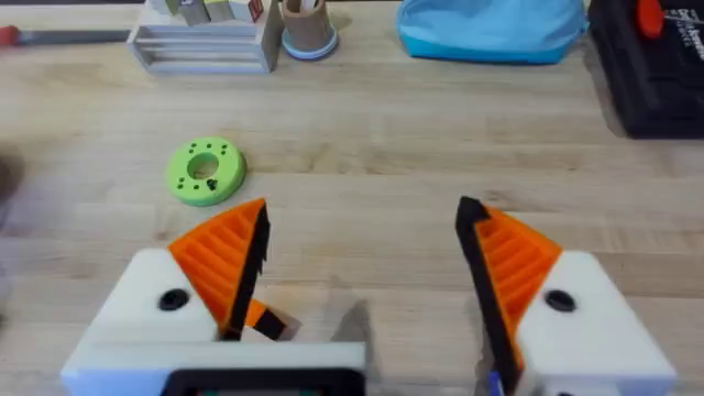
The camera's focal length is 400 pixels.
(1) will need to grip the green disc @ [206, 169], how wide is it
Use centimeters.
Solution: ~8.8 cm
(2) Quick one: depth of the light blue pouch @ [480, 31]? Use centimeters.
Solution: ~52.0 cm
(3) Which of the screwdriver @ [47, 39] and the green disc @ [206, 169] is at the front, depth-wise?
Solution: The green disc
